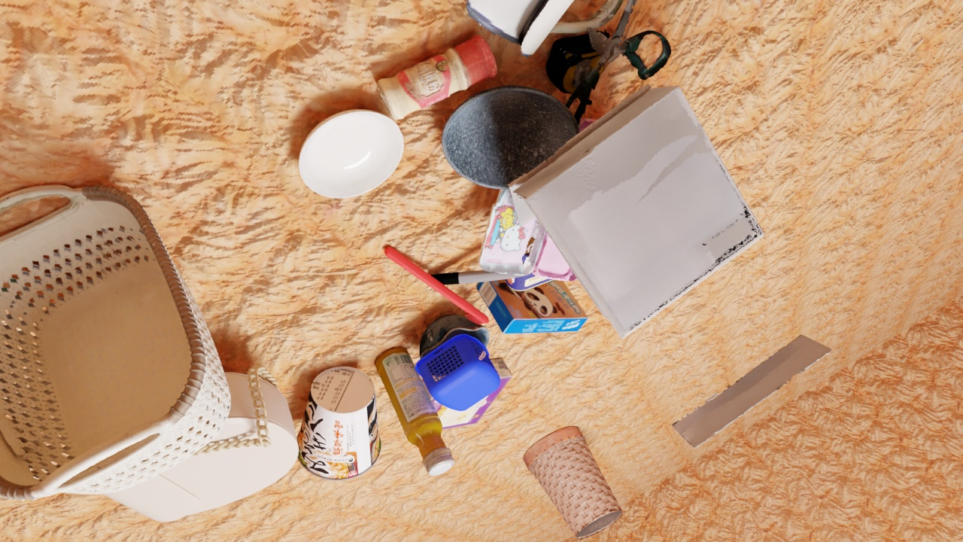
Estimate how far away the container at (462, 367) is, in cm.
96.4
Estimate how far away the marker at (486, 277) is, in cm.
88.7
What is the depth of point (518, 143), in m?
0.672
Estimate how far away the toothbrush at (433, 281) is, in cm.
89.0
